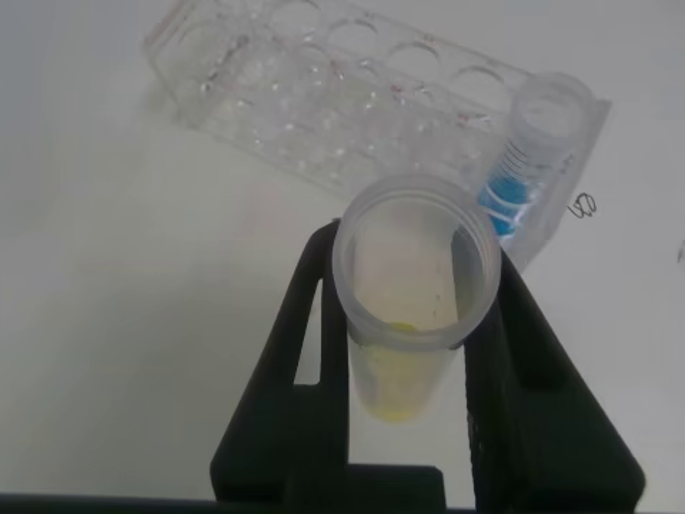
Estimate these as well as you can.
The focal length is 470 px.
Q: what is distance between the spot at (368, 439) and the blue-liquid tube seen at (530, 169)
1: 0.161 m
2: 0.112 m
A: 1
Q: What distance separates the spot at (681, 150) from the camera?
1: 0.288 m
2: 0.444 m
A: 1
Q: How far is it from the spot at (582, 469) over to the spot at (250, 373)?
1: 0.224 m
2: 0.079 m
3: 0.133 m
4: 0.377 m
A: 1
